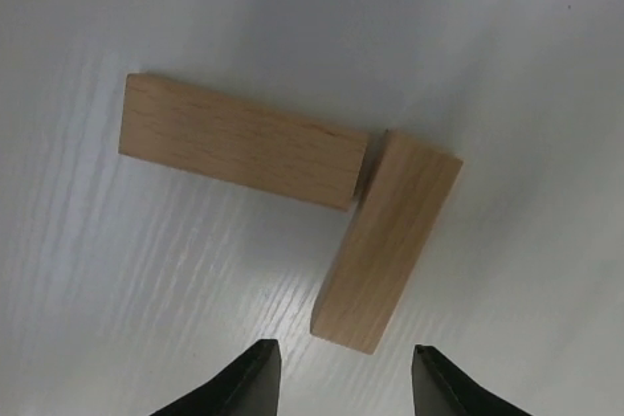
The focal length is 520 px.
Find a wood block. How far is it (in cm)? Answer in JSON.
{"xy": [186, 127], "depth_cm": 15.8}
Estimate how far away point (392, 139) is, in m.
0.162
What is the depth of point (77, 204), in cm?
17.8
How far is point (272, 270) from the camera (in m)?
0.189
